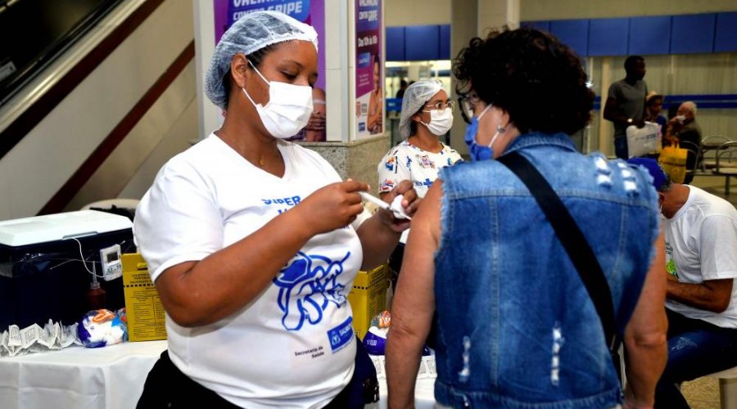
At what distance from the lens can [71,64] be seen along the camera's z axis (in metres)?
5.35

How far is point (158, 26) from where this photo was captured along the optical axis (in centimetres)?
633

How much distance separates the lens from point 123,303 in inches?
103

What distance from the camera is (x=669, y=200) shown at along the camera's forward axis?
106 inches

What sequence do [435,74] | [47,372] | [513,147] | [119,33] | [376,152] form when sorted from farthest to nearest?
[435,74] > [119,33] > [376,152] > [47,372] > [513,147]

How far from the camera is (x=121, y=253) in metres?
2.55

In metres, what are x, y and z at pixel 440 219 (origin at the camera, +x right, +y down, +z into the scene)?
(0.15, 0.03, 1.28)

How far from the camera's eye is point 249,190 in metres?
1.45

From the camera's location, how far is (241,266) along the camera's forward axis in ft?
4.09

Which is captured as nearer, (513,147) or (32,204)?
(513,147)

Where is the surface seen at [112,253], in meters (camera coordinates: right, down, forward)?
(-1.01, 0.20, 2.46)

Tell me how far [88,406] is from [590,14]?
13.6 m

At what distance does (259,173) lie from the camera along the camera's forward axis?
1.50 metres

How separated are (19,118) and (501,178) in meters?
4.72

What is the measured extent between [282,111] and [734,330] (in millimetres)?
2263

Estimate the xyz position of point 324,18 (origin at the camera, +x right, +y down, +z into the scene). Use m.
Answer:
(-0.30, -1.26, 4.23)

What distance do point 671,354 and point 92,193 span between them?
16.1ft

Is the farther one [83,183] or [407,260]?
[83,183]

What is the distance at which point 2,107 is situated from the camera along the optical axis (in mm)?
4844

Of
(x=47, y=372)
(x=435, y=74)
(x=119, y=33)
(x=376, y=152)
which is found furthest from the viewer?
(x=435, y=74)

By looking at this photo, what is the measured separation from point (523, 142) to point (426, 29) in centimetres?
1396

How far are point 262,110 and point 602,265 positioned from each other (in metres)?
0.86

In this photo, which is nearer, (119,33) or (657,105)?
(119,33)
